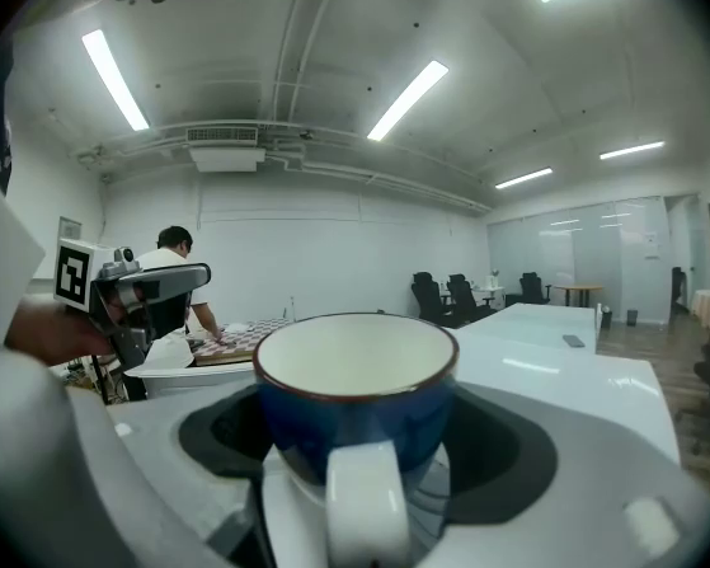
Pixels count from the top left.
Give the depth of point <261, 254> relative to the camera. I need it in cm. roughly 285cm
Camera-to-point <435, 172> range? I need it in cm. roughly 417cm
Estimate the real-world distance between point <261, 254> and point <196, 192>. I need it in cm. roughly 152cm
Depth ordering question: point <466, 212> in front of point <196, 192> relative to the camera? no
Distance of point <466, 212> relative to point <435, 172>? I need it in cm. roughly 156cm
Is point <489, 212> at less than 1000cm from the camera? yes
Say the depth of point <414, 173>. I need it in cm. roughly 392cm
